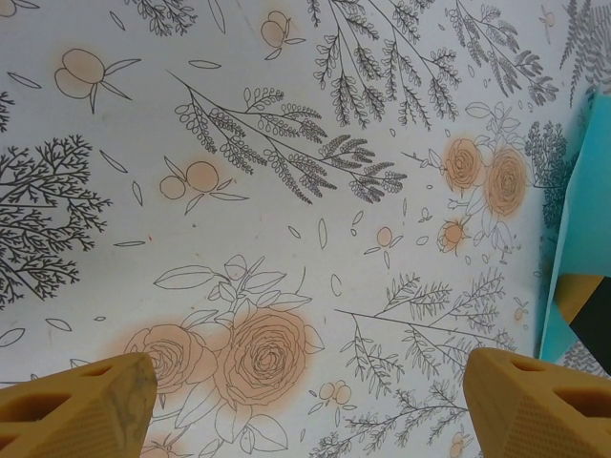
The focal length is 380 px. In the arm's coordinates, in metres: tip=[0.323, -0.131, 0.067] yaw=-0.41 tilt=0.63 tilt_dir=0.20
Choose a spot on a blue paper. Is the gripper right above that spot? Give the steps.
Blue paper: at (584, 238)
Where the gripper would land: (230, 308)
Offset right in the picture ≈ 0.235 m
Offset up in the picture ≈ 0.011 m
Picture right, in the arm's axes = (cos(yaw), sin(yaw)) = (cos(-0.41), sin(-0.41)) = (0.917, -0.399)
Picture up, in the arm's axes = (-sin(yaw), cos(yaw)) = (0.399, 0.917)
Move = offset right * picture right + offset up * picture up = 0.235 * (0.917, -0.399) + 0.011 * (0.399, 0.917) = (0.220, -0.084) m
New position = tip + move = (0.323, -0.131) + (0.220, -0.084) = (0.543, -0.215) m
Distance to move = sqrt(0.220^2 + (-0.084)^2) = 0.235 m
Lined up (within 0.02 m)? 0.235 >= 0.02, so no
